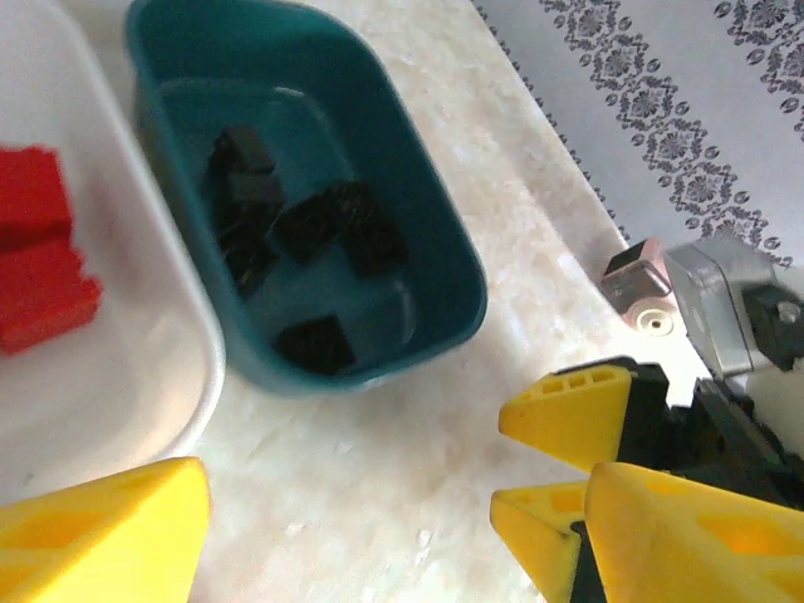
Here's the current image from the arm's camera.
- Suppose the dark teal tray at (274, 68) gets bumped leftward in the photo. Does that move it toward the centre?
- No
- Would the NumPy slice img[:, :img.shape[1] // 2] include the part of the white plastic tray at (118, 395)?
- Yes
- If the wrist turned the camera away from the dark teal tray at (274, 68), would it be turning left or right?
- Right
